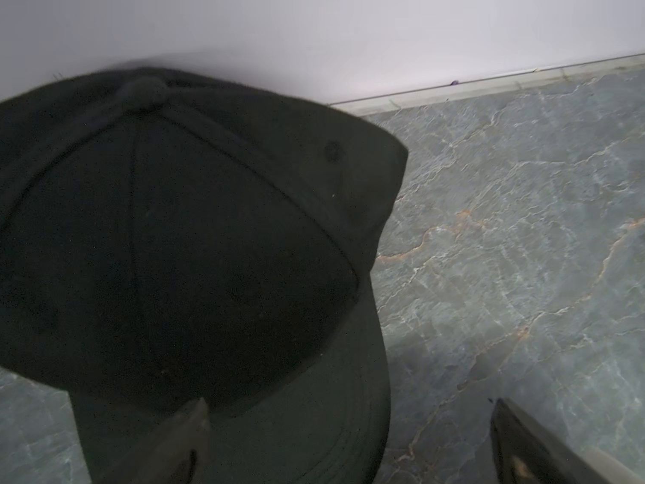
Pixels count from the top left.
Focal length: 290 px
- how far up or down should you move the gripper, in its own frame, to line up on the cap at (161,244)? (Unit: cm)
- 4.8 cm up
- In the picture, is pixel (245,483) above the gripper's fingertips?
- no
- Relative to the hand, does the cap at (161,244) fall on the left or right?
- left
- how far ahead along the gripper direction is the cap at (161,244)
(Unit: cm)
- about 2.3 cm
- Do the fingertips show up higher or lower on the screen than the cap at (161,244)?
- lower
